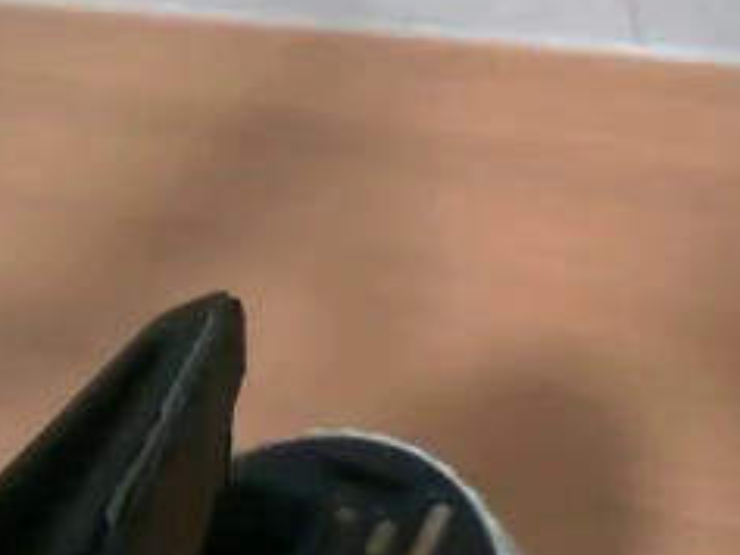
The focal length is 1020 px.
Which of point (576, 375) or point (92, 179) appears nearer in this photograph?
point (576, 375)

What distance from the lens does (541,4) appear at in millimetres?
731

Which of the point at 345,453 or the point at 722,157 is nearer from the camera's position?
the point at 345,453

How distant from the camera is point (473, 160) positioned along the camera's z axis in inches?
27.86

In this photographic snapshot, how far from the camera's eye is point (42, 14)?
3.468ft

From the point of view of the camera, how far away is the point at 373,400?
600 mm

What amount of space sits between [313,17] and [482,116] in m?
0.208

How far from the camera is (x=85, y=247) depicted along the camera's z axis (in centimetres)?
79.6

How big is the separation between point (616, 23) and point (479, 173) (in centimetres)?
14.4

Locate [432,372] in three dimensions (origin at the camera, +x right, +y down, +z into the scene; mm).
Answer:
(37, 55, 598)

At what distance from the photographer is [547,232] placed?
637 mm

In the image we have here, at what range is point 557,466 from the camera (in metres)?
0.524

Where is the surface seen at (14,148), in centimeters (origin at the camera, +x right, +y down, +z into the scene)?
(-28.6, -10.5, 92.3)

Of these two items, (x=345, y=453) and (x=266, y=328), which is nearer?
(x=345, y=453)

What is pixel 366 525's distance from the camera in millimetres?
312

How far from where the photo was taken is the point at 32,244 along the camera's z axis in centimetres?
82.3

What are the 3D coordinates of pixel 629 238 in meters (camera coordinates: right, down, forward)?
(0.157, -0.025, 0.609)

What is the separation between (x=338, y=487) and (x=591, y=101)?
0.454 metres

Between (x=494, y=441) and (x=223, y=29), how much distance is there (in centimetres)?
52.0

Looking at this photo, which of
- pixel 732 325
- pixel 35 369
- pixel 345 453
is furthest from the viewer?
pixel 35 369

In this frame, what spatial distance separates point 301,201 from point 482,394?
23.4 centimetres

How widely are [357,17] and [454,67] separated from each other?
0.104 metres

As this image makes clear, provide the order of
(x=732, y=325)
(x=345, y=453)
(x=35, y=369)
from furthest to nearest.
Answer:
(x=35, y=369) > (x=732, y=325) > (x=345, y=453)
